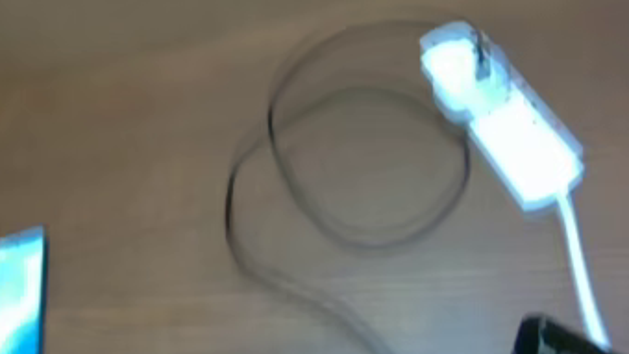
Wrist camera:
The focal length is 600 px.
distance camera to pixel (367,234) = 24 inches.
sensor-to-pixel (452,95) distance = 25 inches.
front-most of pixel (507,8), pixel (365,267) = Pixel (365,267).
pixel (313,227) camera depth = 25 inches.
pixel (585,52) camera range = 26 inches.
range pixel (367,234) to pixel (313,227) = 2 inches.
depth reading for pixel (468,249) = 23 inches.
